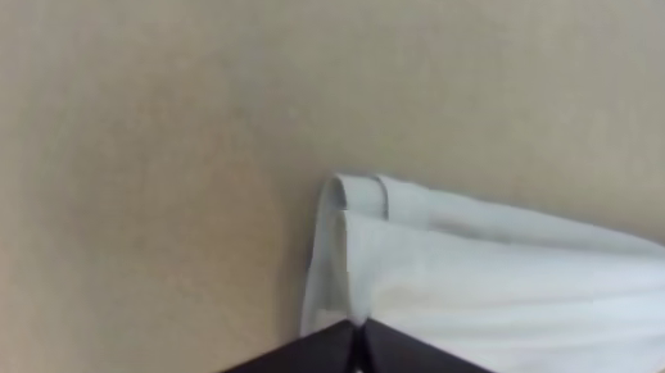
distance to the spot at pixel [564, 31] minus distance to the spot at pixel [390, 164]: 4.8 cm
the spot at pixel [145, 113] ↔ the spot at pixel [340, 214] distance: 8.3 cm
nearest to cam (the spot at pixel [659, 264]|the spot at pixel [226, 332]): the spot at pixel [226, 332]
point-to-point distance the spot at pixel [564, 31]–the spot at pixel [390, 164]: 15.7 cm
range to the spot at pixel [340, 214]: 17.1 cm
the spot at pixel [166, 146] depth: 15.3 cm
the spot at pixel [145, 113] camera distance: 14.9 cm
Euclidean distance the spot at pixel [659, 264] to the spot at pixel [226, 332]: 31.1 cm
